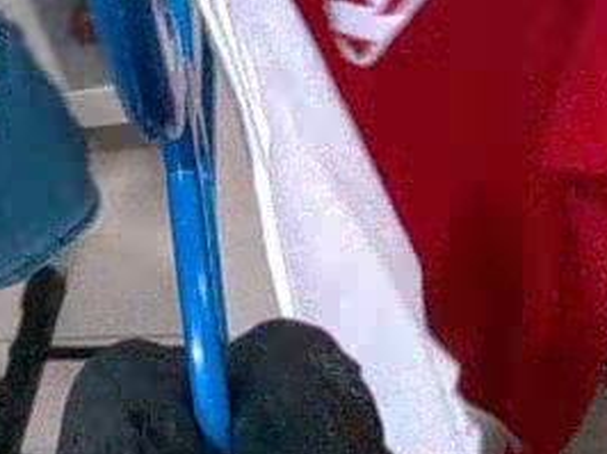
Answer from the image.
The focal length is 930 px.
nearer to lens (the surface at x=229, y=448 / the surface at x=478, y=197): The surface at x=229, y=448
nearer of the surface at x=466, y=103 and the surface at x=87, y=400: The surface at x=87, y=400
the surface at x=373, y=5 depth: 52.0 centimeters
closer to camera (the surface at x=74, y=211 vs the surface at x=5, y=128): The surface at x=5, y=128
